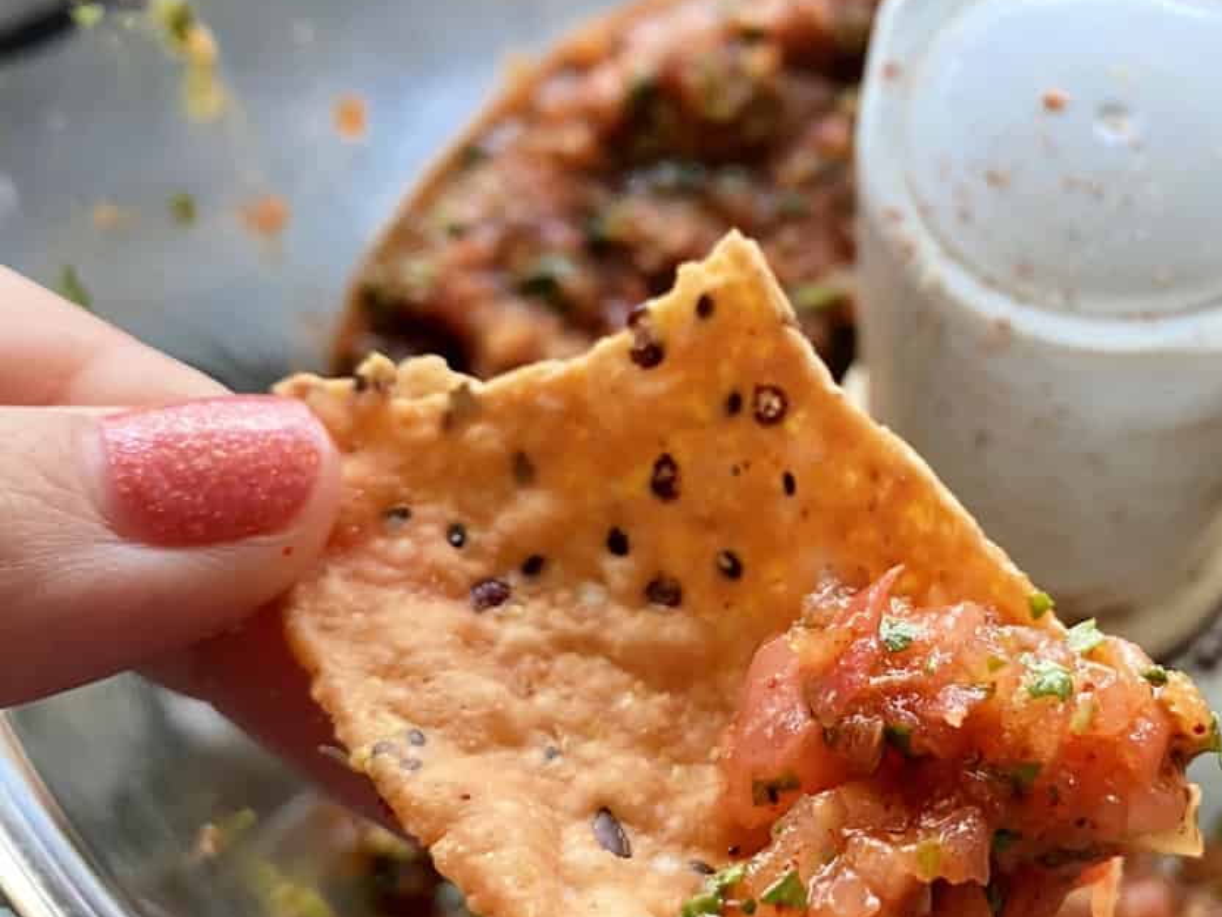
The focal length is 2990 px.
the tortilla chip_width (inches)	1.5
